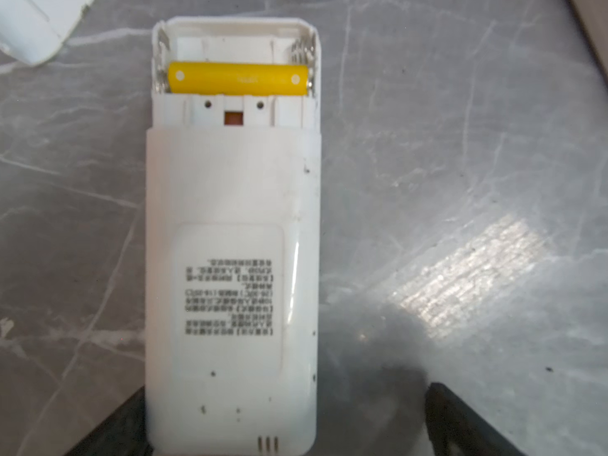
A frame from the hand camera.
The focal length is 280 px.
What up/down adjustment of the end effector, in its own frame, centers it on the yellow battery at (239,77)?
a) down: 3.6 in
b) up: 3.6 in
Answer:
b
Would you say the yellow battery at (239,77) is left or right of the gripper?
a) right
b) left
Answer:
b
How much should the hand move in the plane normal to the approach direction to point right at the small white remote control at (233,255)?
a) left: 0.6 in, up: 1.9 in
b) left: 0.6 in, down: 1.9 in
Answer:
a
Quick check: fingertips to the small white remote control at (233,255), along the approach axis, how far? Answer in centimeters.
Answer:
1.0 cm
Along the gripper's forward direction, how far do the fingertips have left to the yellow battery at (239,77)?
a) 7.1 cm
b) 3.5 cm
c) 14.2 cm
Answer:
b
